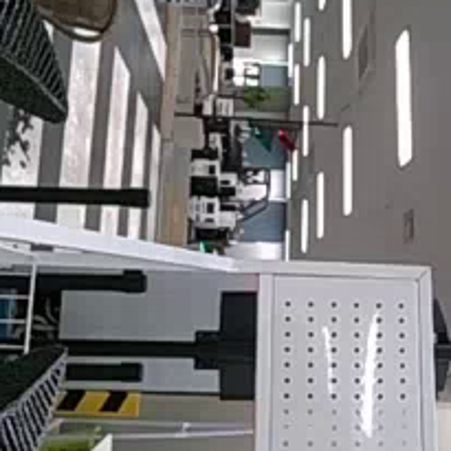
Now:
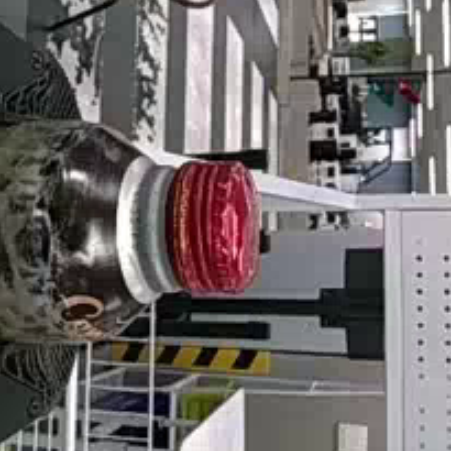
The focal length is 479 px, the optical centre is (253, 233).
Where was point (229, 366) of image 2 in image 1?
[97, 409]
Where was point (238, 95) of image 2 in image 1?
[121, 127]
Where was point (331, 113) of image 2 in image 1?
[213, 151]
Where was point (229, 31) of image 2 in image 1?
[116, 64]
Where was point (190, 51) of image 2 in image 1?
[73, 79]
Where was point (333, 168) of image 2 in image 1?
[212, 204]
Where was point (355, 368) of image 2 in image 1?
[226, 408]
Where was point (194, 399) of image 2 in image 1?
[57, 448]
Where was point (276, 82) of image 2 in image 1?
[160, 116]
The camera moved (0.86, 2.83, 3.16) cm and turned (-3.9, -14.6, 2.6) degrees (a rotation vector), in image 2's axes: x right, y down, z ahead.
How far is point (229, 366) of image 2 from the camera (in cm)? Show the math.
Same point in image 1: (97, 409)
Lens distortion: small
Without the rotation = (97, 409) rotated by (3.9, 14.6, -2.6) degrees = (233, 369)
Parallax in x = 233 - 229 = 4 px, too small to triangulate
Depth ≈ 215.7 cm
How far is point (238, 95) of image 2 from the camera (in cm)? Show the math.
Same point in image 1: (121, 127)
Lens distortion: small
Without the rotation = (121, 127) rotated by (3.9, 14.6, -2.6) degrees = (240, 100)
Parallax in y = 100 - 95 = 5 px, too small to triangulate
Depth ≈ 467.4 cm
